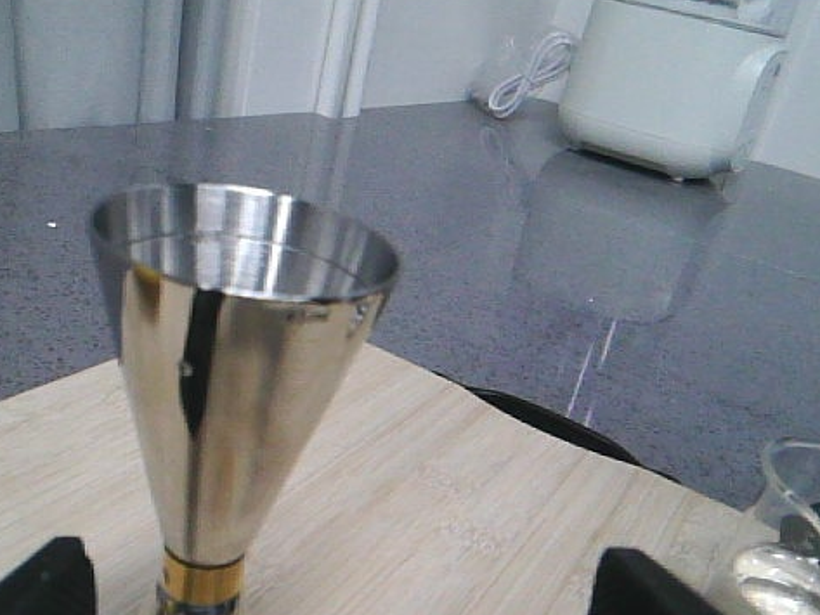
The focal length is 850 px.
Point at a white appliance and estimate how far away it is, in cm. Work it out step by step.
Position in the image: (678, 59)
Edge pixels: (586, 28), (769, 87)
Apparent size = sqrt((769 - 586)**2 + (87 - 28)**2) = 192 px
Physical size ~ 20.0 cm
Depth = focal length * physical size / apparent size = 850 * 20.0 / 192 = 88.5 cm
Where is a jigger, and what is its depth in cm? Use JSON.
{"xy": [241, 336], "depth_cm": 11.2}
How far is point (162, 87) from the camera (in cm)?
72.8
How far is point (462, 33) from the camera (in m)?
1.089
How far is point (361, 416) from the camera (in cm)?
31.8
